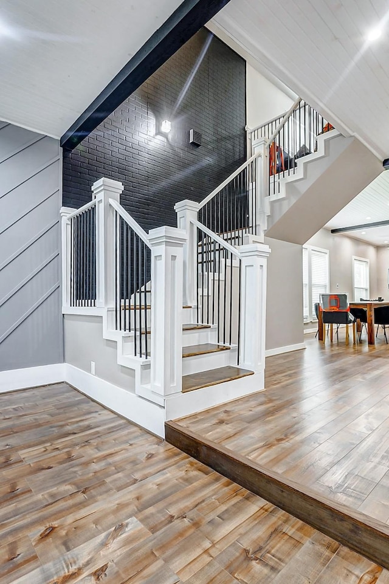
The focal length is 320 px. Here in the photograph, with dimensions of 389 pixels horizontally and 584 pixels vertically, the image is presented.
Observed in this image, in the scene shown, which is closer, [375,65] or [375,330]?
[375,65]

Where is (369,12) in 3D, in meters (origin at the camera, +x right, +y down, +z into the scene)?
(1.24, -1.98, 2.28)

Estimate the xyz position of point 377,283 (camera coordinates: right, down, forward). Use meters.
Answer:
(6.50, -0.30, 11.41)

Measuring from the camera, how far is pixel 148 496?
160 centimetres

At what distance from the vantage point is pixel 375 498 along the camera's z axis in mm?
1426

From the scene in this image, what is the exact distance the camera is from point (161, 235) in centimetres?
214

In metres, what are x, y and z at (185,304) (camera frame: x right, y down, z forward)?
(-0.11, 0.15, 3.90)

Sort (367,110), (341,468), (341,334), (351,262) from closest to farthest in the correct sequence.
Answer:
(341,468) < (367,110) < (341,334) < (351,262)

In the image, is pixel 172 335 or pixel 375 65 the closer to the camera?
pixel 172 335

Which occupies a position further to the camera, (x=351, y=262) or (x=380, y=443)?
(x=351, y=262)

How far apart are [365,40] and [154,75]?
3.29 m

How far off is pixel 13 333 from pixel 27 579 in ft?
8.81

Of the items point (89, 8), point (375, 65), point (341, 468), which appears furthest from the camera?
point (375, 65)

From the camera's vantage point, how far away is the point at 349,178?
177 inches

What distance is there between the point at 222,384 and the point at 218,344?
2.49ft

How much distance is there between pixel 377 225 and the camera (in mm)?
8328

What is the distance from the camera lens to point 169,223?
4.89 meters

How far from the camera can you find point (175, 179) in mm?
5055

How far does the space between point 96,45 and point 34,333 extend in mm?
2789

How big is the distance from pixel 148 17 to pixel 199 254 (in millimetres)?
2782

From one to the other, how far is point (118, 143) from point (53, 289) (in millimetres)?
2176

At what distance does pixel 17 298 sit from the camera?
11.3ft

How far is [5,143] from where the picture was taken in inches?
133
